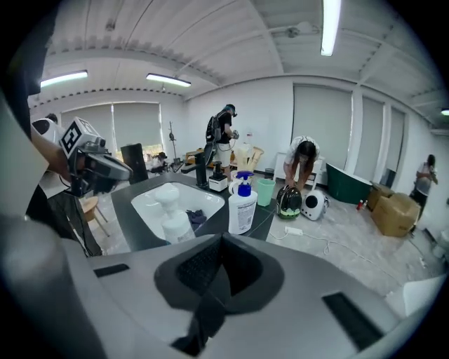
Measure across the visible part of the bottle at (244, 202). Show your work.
Actual size ≈ 6.7 cm
Edges: (228, 202), (256, 203)
Apparent size = √((256 − 228)² + (203 − 202)²) = 28 px
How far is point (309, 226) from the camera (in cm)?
114.5
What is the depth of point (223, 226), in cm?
30.0
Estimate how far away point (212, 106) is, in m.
3.139
